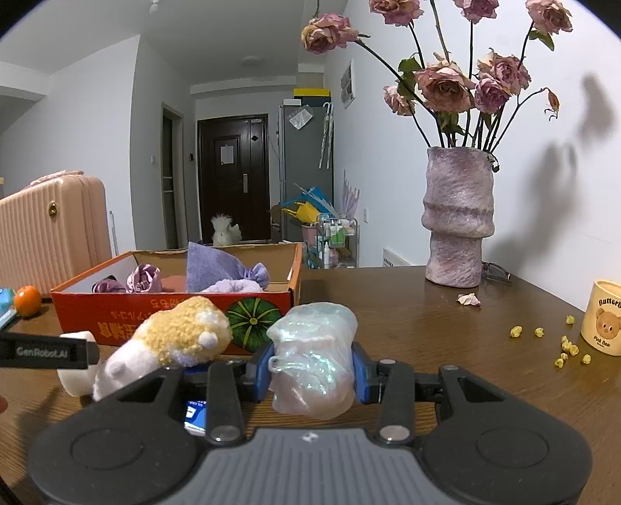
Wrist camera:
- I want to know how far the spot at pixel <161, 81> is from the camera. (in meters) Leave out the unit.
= 2.521
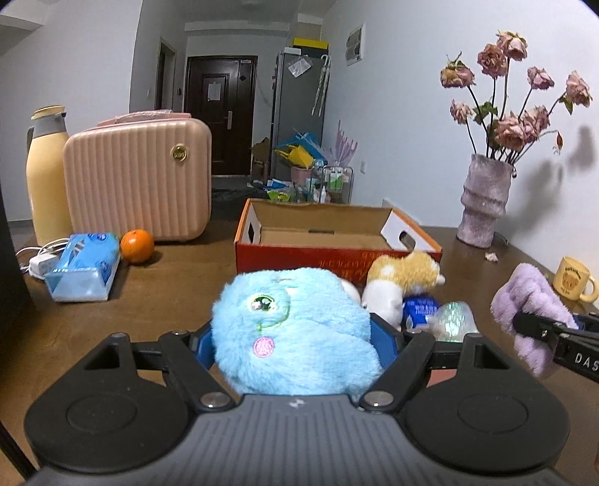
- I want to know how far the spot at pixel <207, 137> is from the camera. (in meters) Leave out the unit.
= 0.466
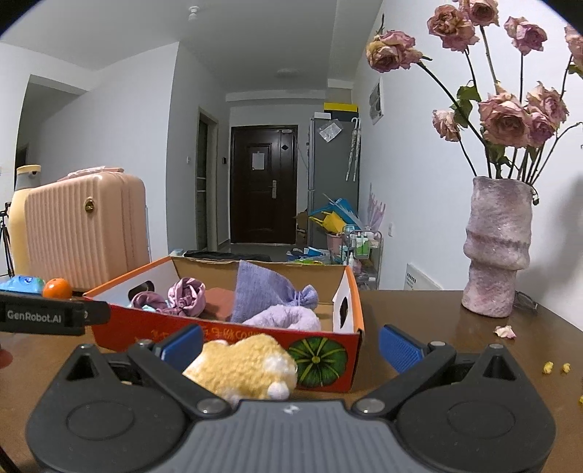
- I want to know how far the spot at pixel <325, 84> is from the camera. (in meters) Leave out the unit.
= 3.576
